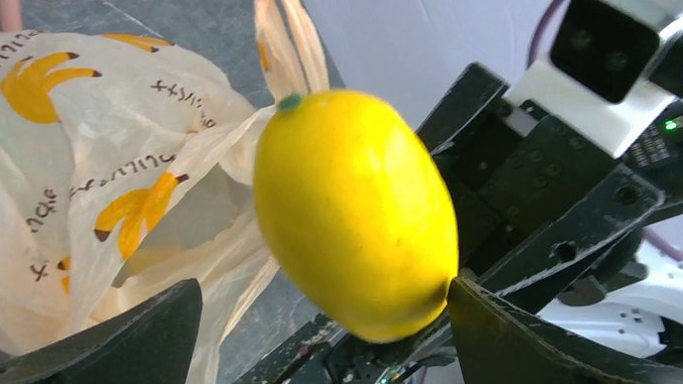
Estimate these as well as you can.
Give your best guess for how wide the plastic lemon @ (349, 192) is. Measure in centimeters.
Maybe 5.3 cm.

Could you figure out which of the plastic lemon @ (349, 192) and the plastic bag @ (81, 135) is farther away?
The plastic bag, it's more distant.

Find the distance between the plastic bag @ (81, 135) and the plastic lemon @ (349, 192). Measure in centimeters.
approx 21.1 cm

